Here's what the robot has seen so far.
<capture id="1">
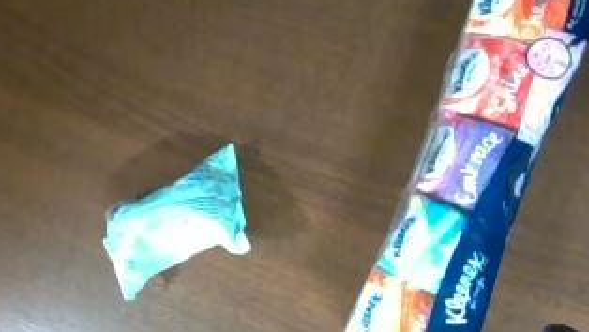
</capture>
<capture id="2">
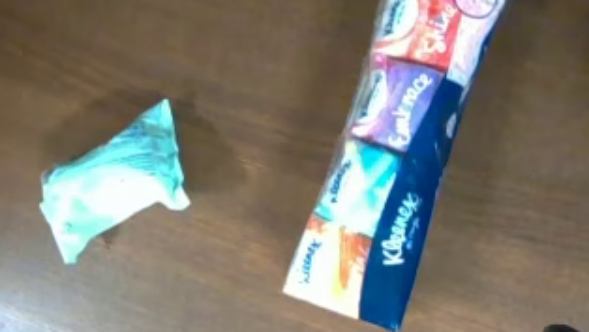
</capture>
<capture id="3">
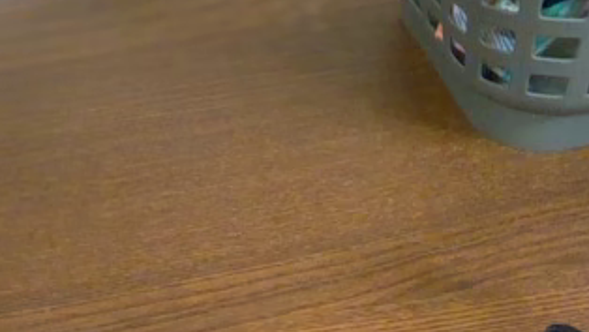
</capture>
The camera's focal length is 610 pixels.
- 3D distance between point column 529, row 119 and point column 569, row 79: 3cm
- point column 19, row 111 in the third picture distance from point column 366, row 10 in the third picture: 28cm
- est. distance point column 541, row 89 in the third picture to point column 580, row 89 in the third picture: 2cm
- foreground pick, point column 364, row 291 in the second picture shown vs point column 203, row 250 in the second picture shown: Point column 364, row 291 in the second picture shown
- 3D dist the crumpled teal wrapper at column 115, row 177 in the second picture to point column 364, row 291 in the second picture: 18cm
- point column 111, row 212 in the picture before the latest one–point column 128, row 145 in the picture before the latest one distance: 5cm
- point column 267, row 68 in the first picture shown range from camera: 48cm
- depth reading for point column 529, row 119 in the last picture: 33cm
